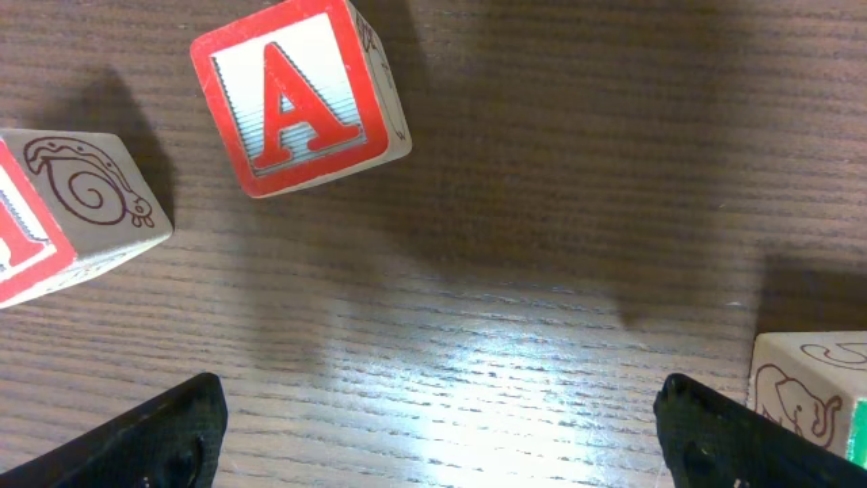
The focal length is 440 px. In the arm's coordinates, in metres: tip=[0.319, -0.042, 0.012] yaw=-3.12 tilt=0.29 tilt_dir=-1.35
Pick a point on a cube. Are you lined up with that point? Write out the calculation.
Cube: pixel (808, 378)
Going straight down, the gripper lands at: (438, 354)
Gap right in the image ≈ 0.079 m
Gap up in the image ≈ 0.007 m, after correcting for the viewing angle (in raw pixels, the point is below the landing spot)
Image right, in the arm's axes = (cos(yaw), sin(yaw)) = (cos(-3.12), sin(-3.12)) = (-1.000, -0.022)
Image up, in the arm's axes = (-sin(yaw), cos(yaw)) = (0.022, -1.000)
Move = gap right × image right + gap up × image up = 0.079 × (-1.000, -0.022) + 0.007 × (0.022, -1.000) = (-0.079, -0.009) m
Goal = tip + move = (0.319, -0.042) + (-0.079, -0.009) = (0.240, -0.051) m
Length of the move = √((-0.079)² + (-0.009)²) = 0.080 m
Lined up (within 0.02 m)? 0.080 ≥ 0.02, so no
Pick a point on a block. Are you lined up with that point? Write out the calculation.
Block: pixel (293, 69)
Going straight down, the gripper lands at: (438, 354)
Gap right in the image ≈ -0.024 m
Gap up in the image ≈ 0.067 m
Image right, in the arm's axes = (cos(yaw), sin(yaw)) = (cos(-3.12), sin(-3.12)) = (-1.000, -0.022)
Image up, in the arm's axes = (-sin(yaw), cos(yaw)) = (0.022, -1.000)
Move = gap right × image right + gap up × image up = -0.024 × (-1.000, -0.022) + 0.067 × (0.022, -1.000) = (0.025, -0.066) m
Goal = tip + move = (0.319, -0.042) + (0.025, -0.066) = (0.344, -0.108) m
Length of the move = √(0.025² + (-0.066)²) = 0.071 m
Lined up (within 0.02 m)? 0.071 ≥ 0.02, so no
